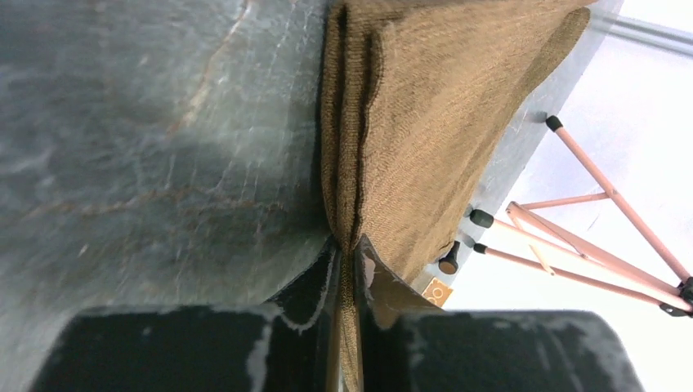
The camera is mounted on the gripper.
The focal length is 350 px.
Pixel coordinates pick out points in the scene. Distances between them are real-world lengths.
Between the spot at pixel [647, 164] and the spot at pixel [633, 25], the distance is 27 cm.
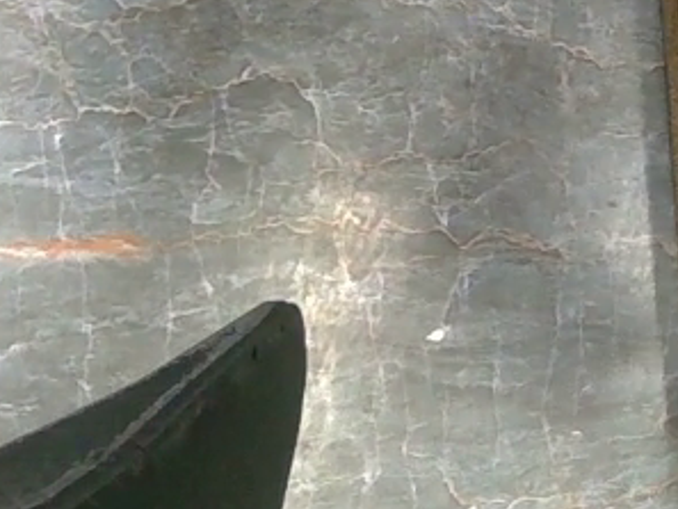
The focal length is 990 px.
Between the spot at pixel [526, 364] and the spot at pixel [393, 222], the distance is 6 cm.
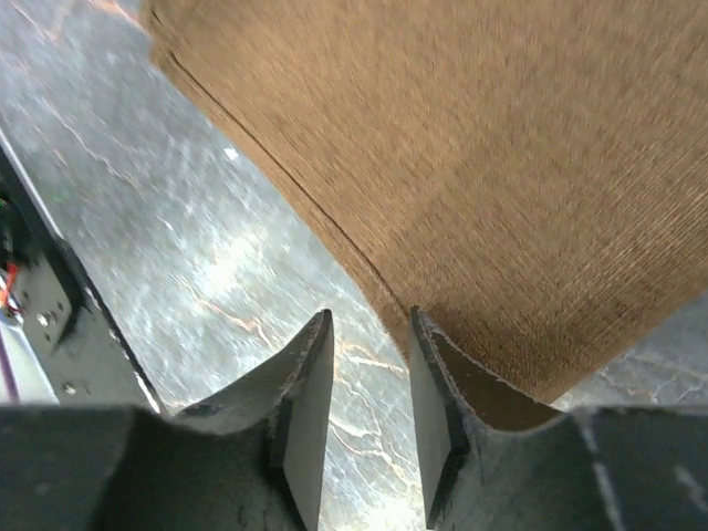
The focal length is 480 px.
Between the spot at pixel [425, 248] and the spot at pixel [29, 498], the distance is 14 cm.
